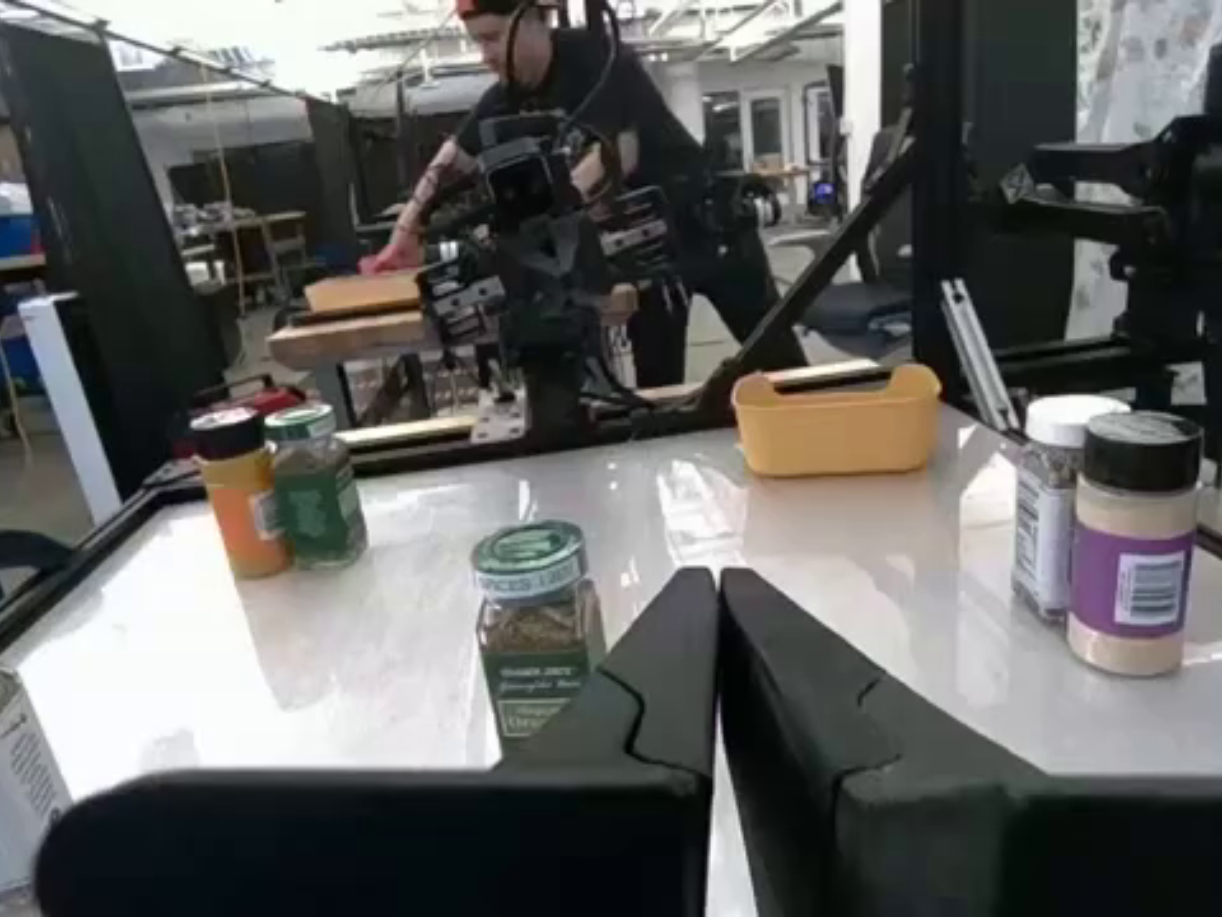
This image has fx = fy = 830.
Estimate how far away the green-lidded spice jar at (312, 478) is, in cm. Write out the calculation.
Real size ≈ 11.2 cm
Edges: (297, 409), (332, 565)
Size in the image = sqrt((332 - 297)^2 + (565 - 409)^2) = 160 px
Depth = focal length * real size / size in the image = 830 * 11.2 / 160 = 58.1 cm
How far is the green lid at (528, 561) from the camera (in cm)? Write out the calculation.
Real size ≈ 4.0 cm
Edges: (478, 574), (584, 547)
Size in the image = sqrt((584 - 478)^2 + (574 - 547)^2) = 109 px
Depth = focal length * real size / size in the image = 830 * 4.0 / 109 = 30.5 cm
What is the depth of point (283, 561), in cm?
58.3
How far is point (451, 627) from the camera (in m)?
0.48
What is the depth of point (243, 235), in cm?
386.6
